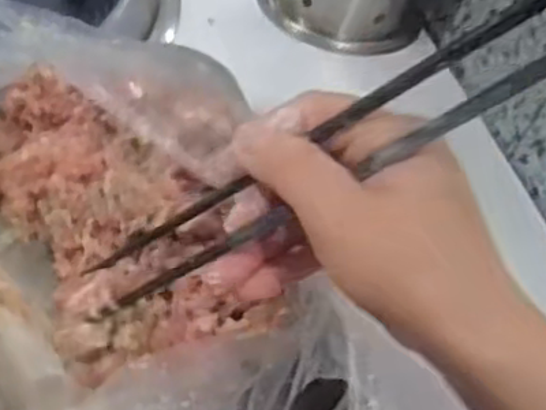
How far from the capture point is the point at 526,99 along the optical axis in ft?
1.861

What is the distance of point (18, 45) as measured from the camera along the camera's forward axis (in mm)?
404

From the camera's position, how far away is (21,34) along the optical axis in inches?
15.83

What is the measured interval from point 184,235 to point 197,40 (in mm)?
239

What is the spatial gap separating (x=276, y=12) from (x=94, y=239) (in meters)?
0.290

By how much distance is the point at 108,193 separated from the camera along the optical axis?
1.306ft

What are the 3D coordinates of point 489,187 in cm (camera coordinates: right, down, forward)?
(12.2, -1.0, 55.5)

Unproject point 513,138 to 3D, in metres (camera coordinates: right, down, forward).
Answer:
(0.141, -0.041, 0.578)

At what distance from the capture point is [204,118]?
0.416 metres

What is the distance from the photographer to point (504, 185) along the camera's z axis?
55.7 centimetres

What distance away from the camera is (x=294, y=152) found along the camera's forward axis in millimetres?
322

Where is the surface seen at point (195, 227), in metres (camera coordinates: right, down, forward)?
(-0.036, 0.010, 0.384)

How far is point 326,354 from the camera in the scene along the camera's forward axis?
36.1cm

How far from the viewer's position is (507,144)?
22.99 inches
